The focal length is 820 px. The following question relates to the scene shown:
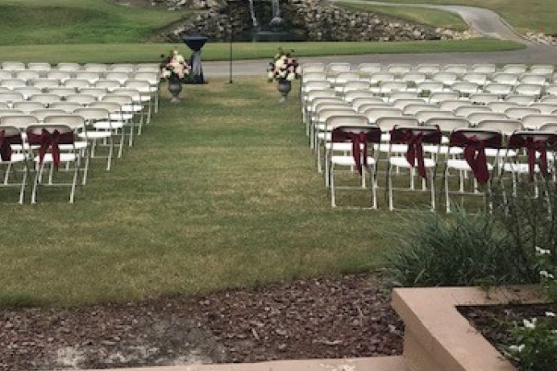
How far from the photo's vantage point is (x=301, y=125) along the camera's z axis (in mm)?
16018

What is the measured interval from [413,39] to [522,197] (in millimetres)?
43599

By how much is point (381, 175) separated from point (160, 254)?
5152 millimetres

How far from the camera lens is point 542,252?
15.2ft

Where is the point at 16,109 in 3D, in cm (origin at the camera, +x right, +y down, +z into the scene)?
(-371, -107, 1127)

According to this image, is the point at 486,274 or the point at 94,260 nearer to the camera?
the point at 486,274

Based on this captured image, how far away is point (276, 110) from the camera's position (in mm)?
18174

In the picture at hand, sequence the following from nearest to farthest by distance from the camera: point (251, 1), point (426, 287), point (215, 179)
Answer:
point (426, 287)
point (215, 179)
point (251, 1)

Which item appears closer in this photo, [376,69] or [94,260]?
[94,260]

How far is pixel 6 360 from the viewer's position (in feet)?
17.2

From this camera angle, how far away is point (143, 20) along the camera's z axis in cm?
4609

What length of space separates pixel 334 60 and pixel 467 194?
19.6 metres

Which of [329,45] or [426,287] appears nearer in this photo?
[426,287]

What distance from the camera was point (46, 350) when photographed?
542 cm

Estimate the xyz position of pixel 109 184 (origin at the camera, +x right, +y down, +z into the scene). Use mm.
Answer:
(-2236, -7, 10674)

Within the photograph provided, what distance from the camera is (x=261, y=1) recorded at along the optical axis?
51.4m

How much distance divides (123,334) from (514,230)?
8.85 feet

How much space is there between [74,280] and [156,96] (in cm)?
1180

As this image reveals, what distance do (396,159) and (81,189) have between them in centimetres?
401

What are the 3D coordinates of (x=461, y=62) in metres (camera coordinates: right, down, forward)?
(6.46, -4.39, 29.43)

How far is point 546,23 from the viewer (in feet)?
157

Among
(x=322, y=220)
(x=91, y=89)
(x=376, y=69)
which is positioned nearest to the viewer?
(x=322, y=220)

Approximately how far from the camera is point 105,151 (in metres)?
13.3
